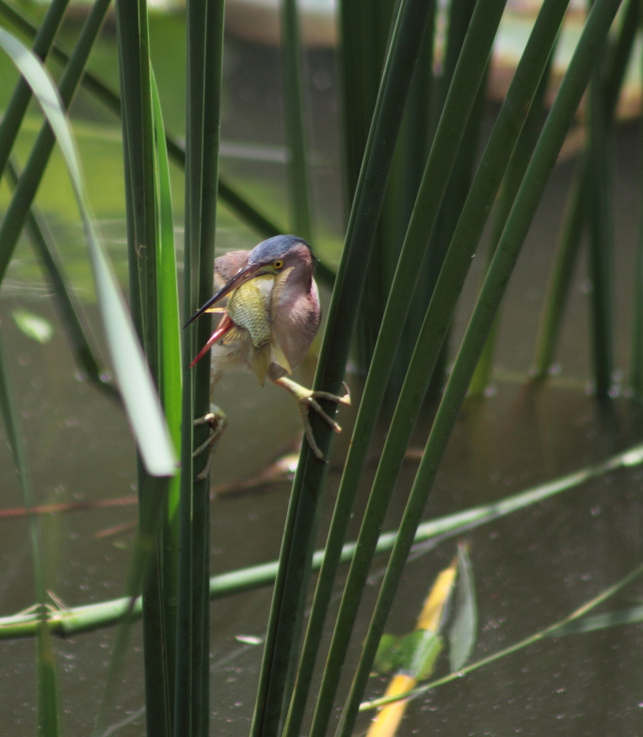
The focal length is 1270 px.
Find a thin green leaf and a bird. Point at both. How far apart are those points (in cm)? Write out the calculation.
Thin green leaf: pixel (463, 613), depth ≈ 72.8 cm
Bird: pixel (265, 326), depth ≈ 57.8 cm
Gap across the image ≈ 19.3 cm
Depth gap = 72.8 - 57.8 = 15.0 cm
Straight-line distance = √(gap across the image² + depth gap²) = √(19.3² + 15.0²) = 24.4 cm
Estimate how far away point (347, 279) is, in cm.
48.7
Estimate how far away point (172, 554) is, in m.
0.500
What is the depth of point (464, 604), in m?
0.737
